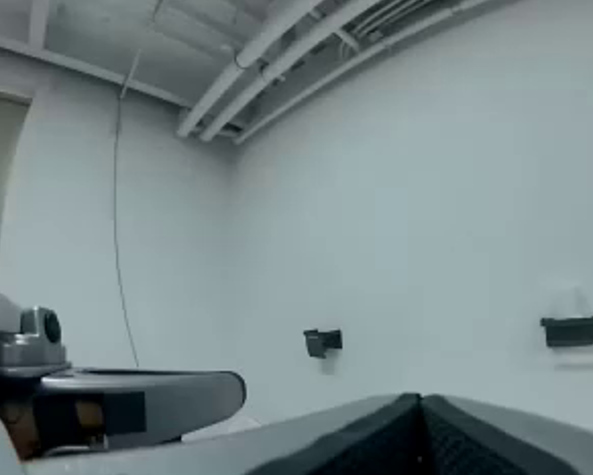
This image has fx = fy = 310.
Which is the more distant of the holder @ (567, 331) and point (361, 329)? If something is missing from the image, reply "N/A".
point (361, 329)
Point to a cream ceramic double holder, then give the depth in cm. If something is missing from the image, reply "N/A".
N/A
Please report the distance between the lens and point (567, 25). Use cm. Number only.
75.6
